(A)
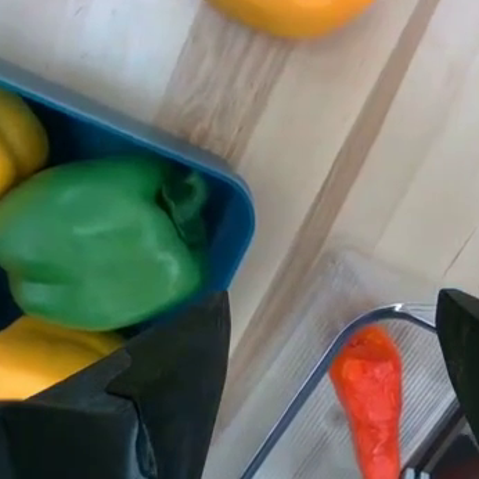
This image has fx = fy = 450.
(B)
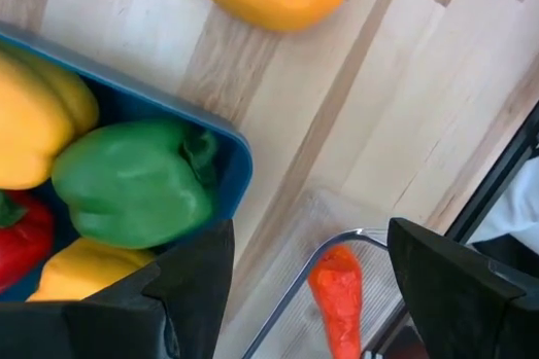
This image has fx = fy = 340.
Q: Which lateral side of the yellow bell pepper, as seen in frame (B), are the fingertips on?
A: Right
